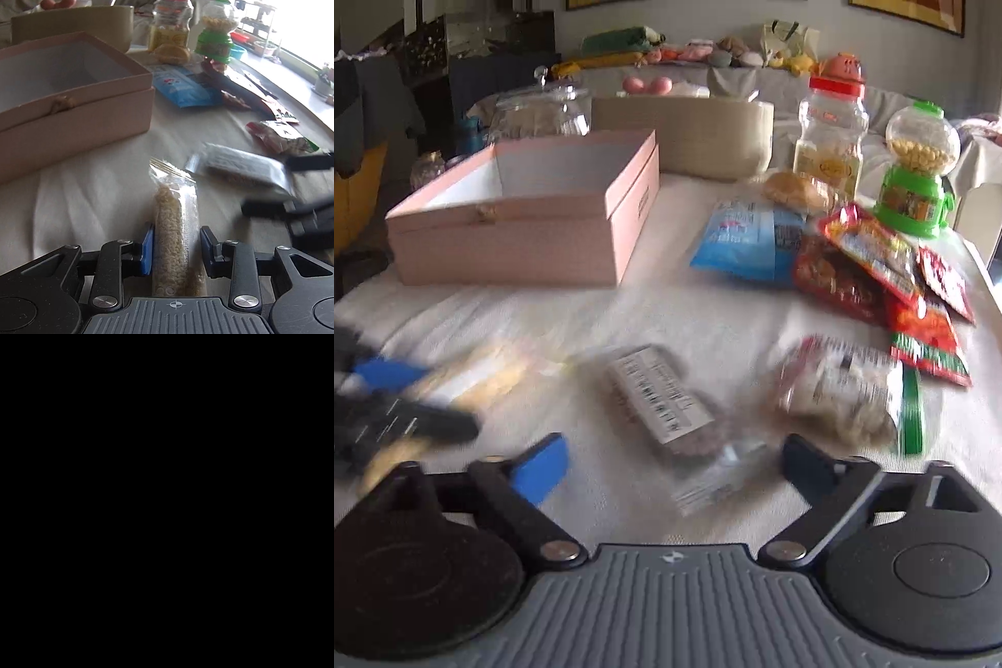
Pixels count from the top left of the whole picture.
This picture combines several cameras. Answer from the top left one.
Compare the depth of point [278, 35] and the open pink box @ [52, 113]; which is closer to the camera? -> the open pink box @ [52, 113]
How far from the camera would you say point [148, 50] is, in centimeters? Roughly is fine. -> 46 centimeters
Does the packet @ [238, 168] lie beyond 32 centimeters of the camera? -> no
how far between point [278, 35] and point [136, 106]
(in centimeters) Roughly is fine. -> 345 centimeters
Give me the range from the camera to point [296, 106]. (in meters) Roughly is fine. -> 0.38 meters
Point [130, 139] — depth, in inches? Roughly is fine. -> 10 inches
